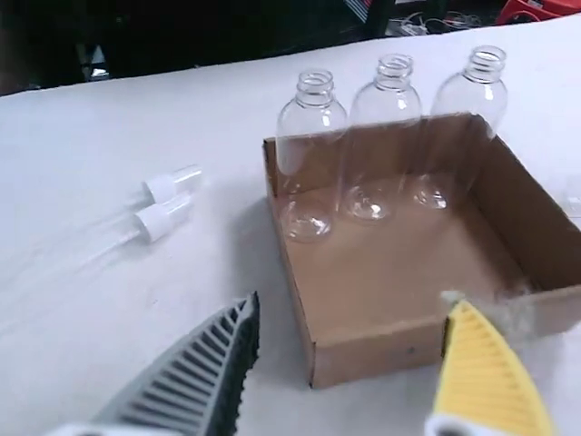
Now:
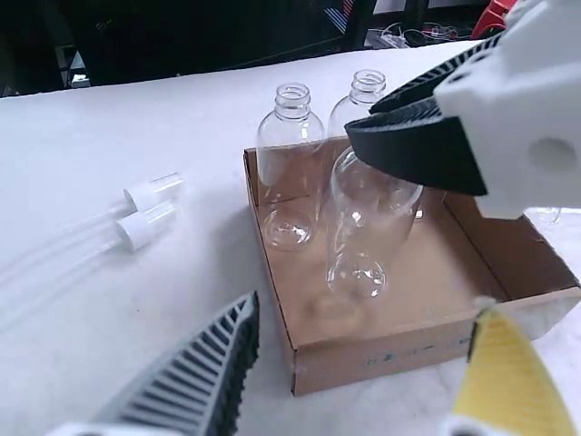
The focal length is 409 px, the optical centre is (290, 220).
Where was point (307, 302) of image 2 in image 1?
[327, 293]
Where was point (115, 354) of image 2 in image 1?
[133, 345]
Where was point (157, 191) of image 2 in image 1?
[175, 182]
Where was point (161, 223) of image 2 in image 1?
[178, 215]
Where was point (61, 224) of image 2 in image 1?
[81, 216]
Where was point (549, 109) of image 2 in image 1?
out of view
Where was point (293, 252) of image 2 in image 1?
[312, 243]
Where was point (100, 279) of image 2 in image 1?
[118, 270]
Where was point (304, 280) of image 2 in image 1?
[323, 271]
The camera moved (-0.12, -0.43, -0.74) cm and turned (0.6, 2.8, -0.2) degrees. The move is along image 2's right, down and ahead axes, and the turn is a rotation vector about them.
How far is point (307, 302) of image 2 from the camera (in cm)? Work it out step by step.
Match in image 1: (327, 293)
Lens distortion: small
Corrected for the turn = (327, 293) rotated by (-0.6, -2.8, 0.2) degrees = (307, 297)
Disparity in y = 297 − 302 = -5 px, too small to triangulate
Depth by eye ≈ 31.5 cm
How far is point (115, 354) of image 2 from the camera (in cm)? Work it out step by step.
Match in image 1: (133, 345)
Lens distortion: small
Corrected for the turn = (133, 345) rotated by (-0.6, -2.8, 0.2) degrees = (109, 352)
Disparity in x = 109 − 115 = -6 px, too small to triangulate
Depth by eye ≈ 28.6 cm
